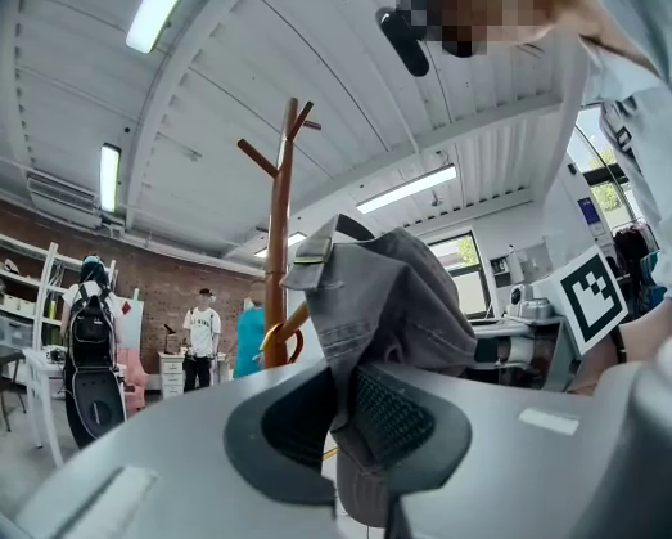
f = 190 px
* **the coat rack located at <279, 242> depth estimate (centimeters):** 28
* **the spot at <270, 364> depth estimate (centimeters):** 22
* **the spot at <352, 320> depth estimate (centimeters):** 10
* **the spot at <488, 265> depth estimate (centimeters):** 238
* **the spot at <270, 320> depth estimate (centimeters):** 24
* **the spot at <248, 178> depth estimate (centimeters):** 206
